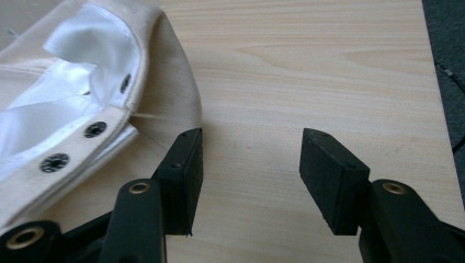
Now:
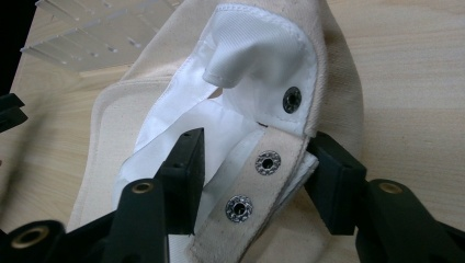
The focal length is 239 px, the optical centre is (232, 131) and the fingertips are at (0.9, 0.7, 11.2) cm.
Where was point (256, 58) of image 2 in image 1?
[96, 44]
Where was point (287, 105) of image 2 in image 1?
[122, 87]
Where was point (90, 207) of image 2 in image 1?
out of view
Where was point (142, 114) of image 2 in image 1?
[2, 104]
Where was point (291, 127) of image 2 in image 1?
[119, 102]
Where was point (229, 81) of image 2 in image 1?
[70, 55]
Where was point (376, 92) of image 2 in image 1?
[222, 110]
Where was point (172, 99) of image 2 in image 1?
[42, 92]
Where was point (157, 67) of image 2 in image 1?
[31, 59]
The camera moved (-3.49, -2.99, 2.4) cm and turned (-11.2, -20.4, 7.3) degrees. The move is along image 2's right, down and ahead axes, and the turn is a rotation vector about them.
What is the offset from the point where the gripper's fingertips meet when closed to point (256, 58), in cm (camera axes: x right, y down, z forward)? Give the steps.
Match in image 1: (96, 44)
Lens distortion: small
Without the rotation = (96, 44) rotated by (11.2, 20.4, -7.3) degrees = (175, 15)
Shift in x = 175 - 256 = -81 px
Pixels from centre = 175 - 232 = -57 px
Depth = (focal length * move right - pixels from centre * move ahead) / shift = (239 * (-3.49) - (-57) * 2.4) / (-81) = (-834.11 - (-136.8)) / (-81) = -697.31 / (-81) = 8.6 cm
Right of the camera = (x - centre x) * depth / focal length = (256 - 232) * 8.6 / 239 = 0.9 cm
Down from the camera = (y - centre y) * depth / focal length = (58 - 131) * 8.6 / 239 = -2.6 cm
From the fingertips = (right, down, depth) - fingertips = (0.9, -2.6, 8.6) - (0.9, 0.7, 11.2) = (0.0, -3.3, -2.6) cm
Is that point where the fingertips would close? no
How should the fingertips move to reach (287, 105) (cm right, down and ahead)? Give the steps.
Match in image 1: (122, 87)
Lens distortion: small
Without the rotation = (122, 87) rotated by (11.2, 20.4, -7.3) degrees = (204, 52)
Shift in x = 204 - 287 = -83 px
Pixels from centre = 204 - 232 = -28 px
Depth = (focal length * move right - pixels from centre * move ahead) / shift = (239 * (-3.49) - (-28) * 2.4) / (-83) = (-834.11 - (-67.2)) / (-83) = -766.91 / (-83) = 9.2 cm
Right of the camera = (x - centre x) * depth / focal length = (287 - 232) * 9.2 / 239 = 2.1 cm
Down from the camera = (y - centre y) * depth / focal length = (105 - 131) * 9.2 / 239 = -1.0 cm
From the fingertips = (right, down, depth) - fingertips = (2.1, -1.0, 9.2) - (0.9, 0.7, 11.2) = (1.2, -1.7, -2.0) cm
Is that point where the fingertips would close? no
